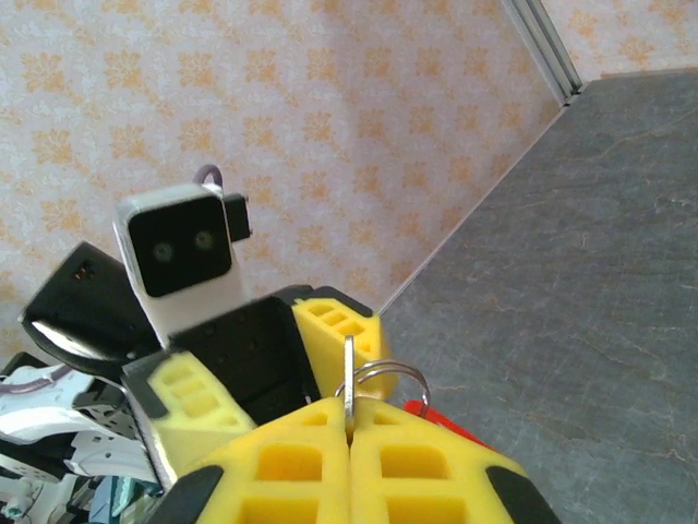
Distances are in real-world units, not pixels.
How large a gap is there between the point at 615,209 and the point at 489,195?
0.756 ft

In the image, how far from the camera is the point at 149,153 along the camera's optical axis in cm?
62.0

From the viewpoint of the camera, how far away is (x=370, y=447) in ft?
0.230

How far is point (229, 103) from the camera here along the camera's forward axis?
636mm

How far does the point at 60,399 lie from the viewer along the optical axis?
1.143 ft

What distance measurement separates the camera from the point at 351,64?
2.226 ft

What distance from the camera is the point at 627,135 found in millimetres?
605

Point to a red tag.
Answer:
(435, 420)

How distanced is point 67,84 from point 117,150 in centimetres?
9.8

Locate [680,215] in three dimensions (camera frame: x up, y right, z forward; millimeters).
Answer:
(48, 366, 473)

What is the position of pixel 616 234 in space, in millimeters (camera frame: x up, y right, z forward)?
(30, 321, 515)

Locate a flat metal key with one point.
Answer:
(349, 378)

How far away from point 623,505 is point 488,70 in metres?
0.680

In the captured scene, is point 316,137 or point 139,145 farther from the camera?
point 316,137

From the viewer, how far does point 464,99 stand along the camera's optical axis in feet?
2.504

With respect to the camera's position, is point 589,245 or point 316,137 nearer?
point 589,245

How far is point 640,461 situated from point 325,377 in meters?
0.327

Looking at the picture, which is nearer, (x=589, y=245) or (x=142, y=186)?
(x=589, y=245)

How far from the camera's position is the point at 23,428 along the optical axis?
39.5 centimetres

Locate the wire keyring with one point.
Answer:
[392,373]
